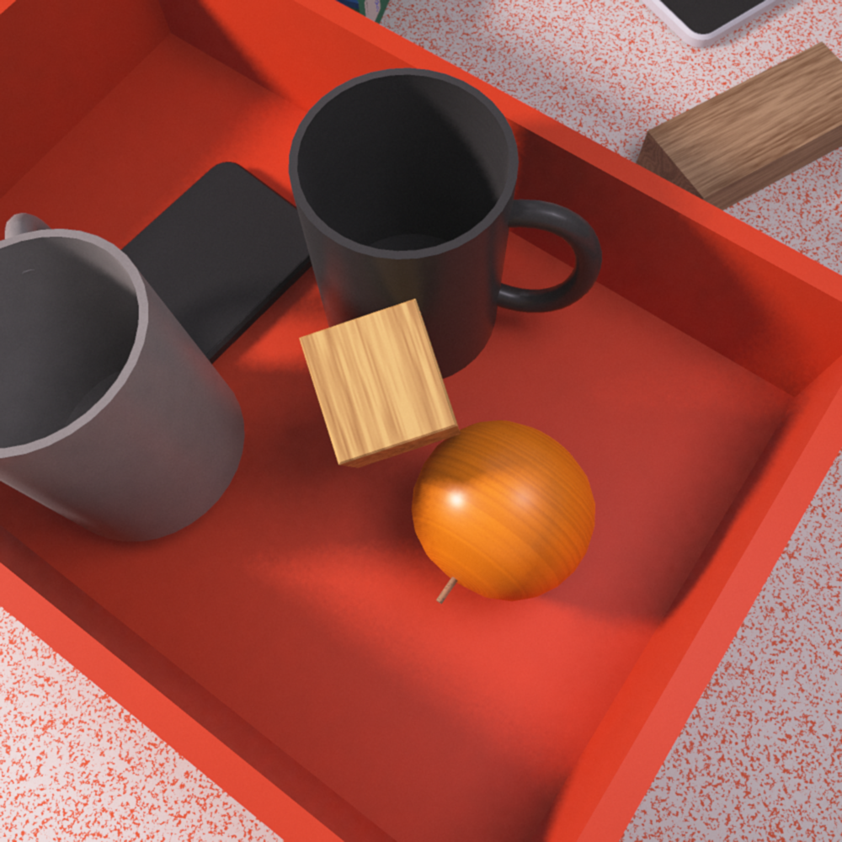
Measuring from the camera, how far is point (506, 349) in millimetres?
369

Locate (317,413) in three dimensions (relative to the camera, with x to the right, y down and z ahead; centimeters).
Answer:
(-4.5, -0.3, 36.0)

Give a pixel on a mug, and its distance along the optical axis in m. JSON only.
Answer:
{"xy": [71, 360], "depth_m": 0.333}

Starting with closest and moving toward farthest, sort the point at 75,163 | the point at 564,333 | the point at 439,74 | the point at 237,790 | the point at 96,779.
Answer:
the point at 237,790 → the point at 439,74 → the point at 96,779 → the point at 564,333 → the point at 75,163

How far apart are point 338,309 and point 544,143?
0.339ft

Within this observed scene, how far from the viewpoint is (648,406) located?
359mm

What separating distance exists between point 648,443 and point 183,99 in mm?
286

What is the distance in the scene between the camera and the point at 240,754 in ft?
0.817

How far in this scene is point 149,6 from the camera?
41.3cm

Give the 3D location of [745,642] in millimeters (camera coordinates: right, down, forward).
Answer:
(128, 88, 327)

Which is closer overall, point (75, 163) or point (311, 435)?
point (311, 435)

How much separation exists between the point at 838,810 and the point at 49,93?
0.453 m

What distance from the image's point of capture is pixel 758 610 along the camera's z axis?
0.331 m

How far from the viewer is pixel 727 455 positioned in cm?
35.0

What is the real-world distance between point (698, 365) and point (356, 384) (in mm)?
176

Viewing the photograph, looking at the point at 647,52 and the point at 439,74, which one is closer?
the point at 439,74

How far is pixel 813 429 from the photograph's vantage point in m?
0.281

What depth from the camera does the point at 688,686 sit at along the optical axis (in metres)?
0.250
